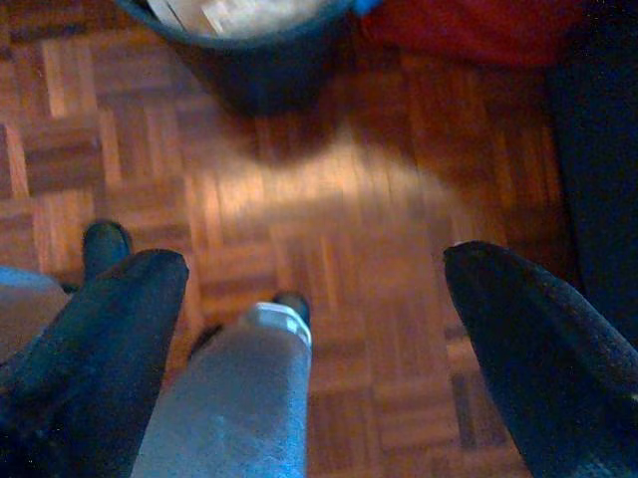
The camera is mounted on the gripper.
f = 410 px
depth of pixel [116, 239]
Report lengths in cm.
60.1 cm
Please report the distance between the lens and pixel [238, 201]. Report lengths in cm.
62.8 cm
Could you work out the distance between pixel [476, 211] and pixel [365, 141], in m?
0.209 m
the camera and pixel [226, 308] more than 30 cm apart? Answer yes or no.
yes
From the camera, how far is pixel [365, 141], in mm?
627 mm
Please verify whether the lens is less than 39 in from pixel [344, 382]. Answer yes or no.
yes
